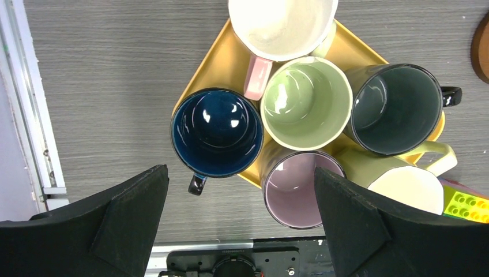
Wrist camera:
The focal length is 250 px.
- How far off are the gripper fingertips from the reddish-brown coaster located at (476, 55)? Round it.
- I'd put it at 14 inches.
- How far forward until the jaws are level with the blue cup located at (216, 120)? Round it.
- The blue cup located at (216, 120) is 5 inches ahead.
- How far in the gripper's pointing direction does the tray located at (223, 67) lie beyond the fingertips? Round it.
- About 7 inches along the axis.
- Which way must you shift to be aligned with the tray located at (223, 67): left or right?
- Hmm, left.
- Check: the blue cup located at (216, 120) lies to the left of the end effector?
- Yes
